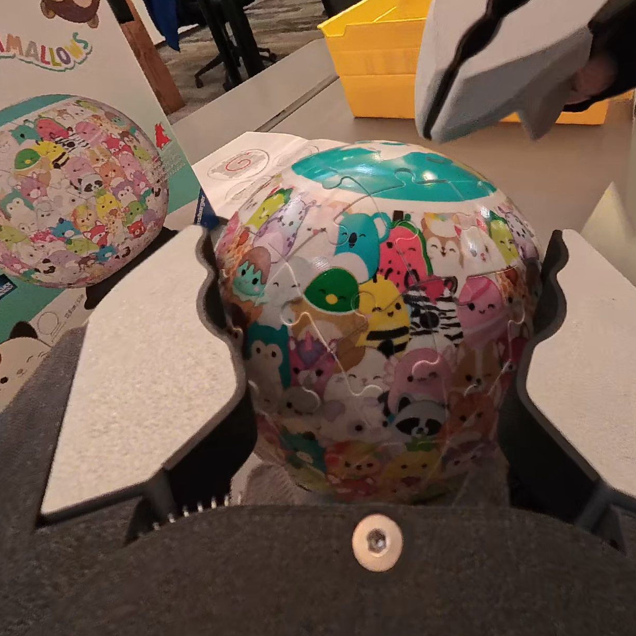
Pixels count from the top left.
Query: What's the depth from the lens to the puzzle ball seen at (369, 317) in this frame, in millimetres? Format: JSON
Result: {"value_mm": 103}
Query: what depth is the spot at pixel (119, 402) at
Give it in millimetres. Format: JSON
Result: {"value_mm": 79}
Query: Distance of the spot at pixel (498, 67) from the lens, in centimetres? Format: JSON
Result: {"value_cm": 11.3}
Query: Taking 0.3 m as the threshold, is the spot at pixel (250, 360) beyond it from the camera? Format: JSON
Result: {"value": false}
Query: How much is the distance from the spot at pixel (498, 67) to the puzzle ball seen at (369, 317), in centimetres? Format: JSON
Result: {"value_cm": 8.9}
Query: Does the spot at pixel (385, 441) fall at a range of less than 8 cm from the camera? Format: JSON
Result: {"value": false}
